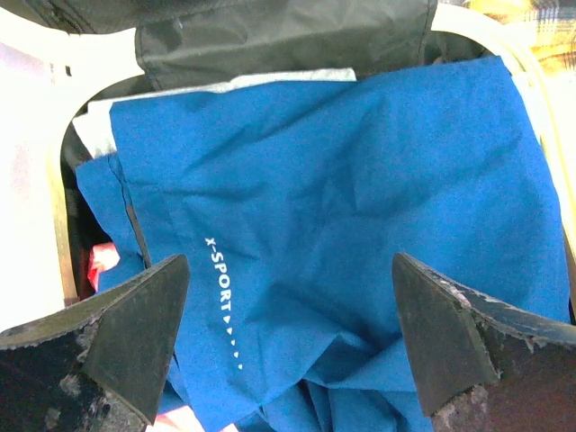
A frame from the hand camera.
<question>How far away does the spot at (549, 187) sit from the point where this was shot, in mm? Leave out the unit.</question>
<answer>218</answer>
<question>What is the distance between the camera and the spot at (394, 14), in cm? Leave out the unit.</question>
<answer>28.6</answer>
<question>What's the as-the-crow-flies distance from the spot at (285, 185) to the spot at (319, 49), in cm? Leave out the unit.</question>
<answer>12.8</answer>
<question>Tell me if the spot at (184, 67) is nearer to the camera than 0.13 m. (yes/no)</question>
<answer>no</answer>
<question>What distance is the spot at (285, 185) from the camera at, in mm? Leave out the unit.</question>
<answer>274</answer>
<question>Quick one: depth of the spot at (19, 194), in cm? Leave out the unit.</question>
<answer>32.8</answer>
